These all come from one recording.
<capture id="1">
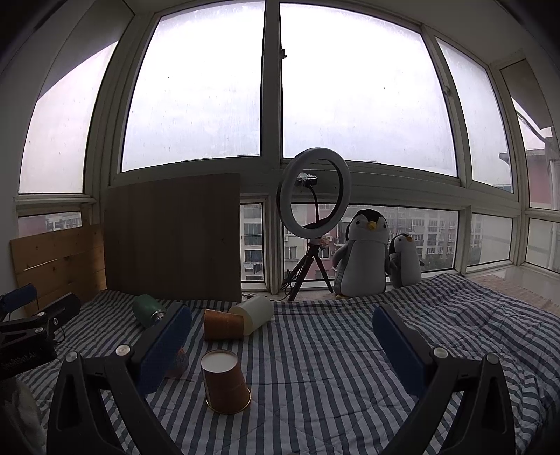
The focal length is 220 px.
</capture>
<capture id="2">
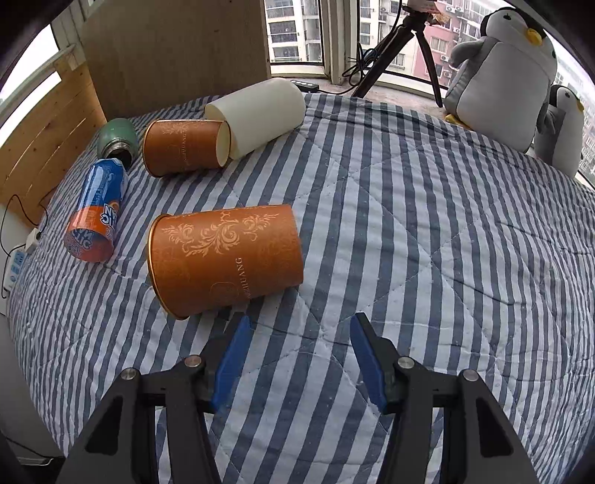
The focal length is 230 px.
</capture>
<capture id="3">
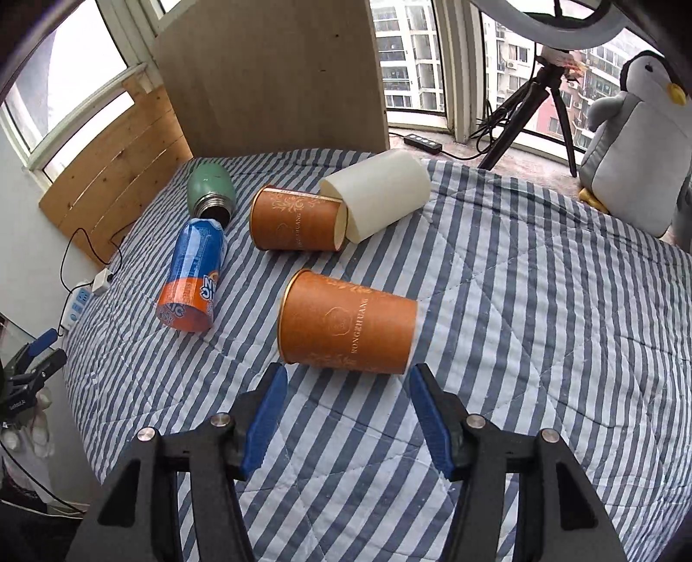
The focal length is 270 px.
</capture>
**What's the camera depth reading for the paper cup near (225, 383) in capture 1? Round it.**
9 inches

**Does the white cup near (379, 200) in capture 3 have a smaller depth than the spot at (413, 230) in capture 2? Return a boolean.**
False

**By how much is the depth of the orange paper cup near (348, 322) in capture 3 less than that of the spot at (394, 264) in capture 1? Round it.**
21 inches

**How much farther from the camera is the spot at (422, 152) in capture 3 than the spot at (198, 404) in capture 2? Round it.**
12 inches

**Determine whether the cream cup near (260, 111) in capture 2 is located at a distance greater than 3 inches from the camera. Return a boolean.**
True

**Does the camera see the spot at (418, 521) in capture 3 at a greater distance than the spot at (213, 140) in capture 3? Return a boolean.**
False

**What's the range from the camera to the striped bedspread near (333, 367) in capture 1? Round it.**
13 inches

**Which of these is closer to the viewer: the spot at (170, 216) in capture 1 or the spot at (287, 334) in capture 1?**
The spot at (287, 334) in capture 1

